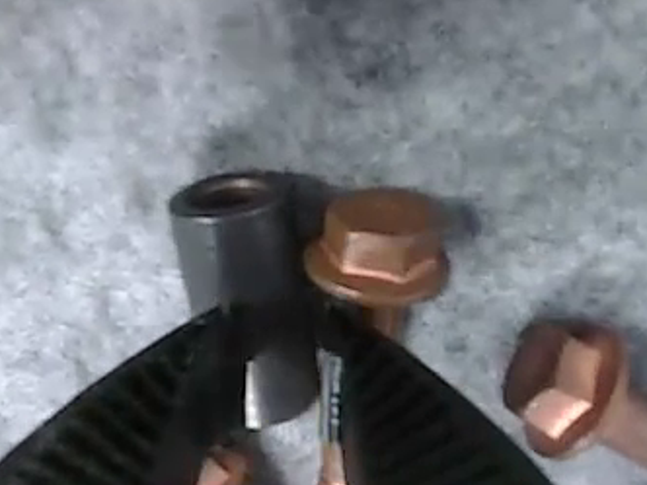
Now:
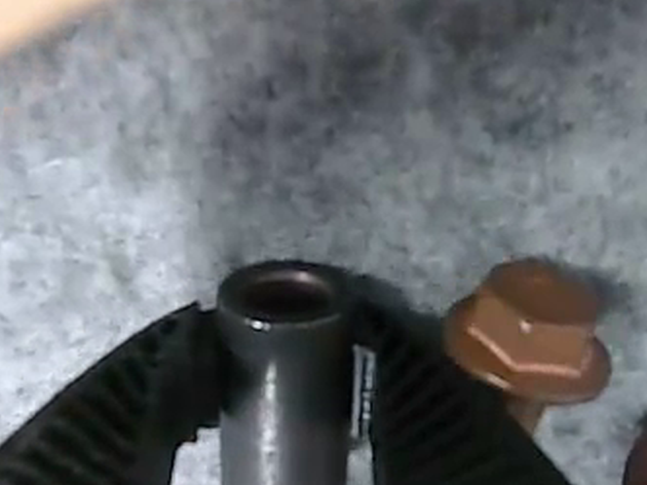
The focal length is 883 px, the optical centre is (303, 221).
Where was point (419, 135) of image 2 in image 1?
[289, 84]
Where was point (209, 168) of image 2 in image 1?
[115, 124]
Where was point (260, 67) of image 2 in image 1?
[145, 32]
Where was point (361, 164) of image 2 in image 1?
[244, 113]
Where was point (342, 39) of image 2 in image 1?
[210, 3]
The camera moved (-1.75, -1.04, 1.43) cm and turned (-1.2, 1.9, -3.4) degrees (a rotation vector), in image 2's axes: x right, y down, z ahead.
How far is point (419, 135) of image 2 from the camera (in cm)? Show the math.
Same point in image 1: (289, 84)
Lens distortion: small
Corrected for the turn = (289, 84) rotated by (1.2, -1.9, 3.4) degrees = (268, 63)
Disparity in x = 268 − 419 = -151 px
Pixels from centre = 268 − 303 = -35 px
Depth = (focal length × move right − pixels from centre × move ahead) ÷ disparity = (883 × (-1.75) − (-35) × 1.43) ÷ (-151) = (-1545.25 − (-50.05)) ÷ (-151) = -1495.2 ÷ (-151) = 9.9 cm
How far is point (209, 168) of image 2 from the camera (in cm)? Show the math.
Same point in image 1: (115, 124)
Lens distortion: small
Corrected for the turn = (115, 124) rotated by (1.2, -1.9, 3.4) degrees = (90, 92)
Disparity in x = 90 − 209 = -119 px
Pixels from centre = 90 − 303 = -213 px
Depth = (focal length × move right − pixels from centre × move ahead) ÷ disparity = (883 × (-1.75) − (-213) × 1.43) ÷ (-119) = (-1545.25 − (-304.59)) ÷ (-119) = -1240.66 ÷ (-119) = 10.4 cm
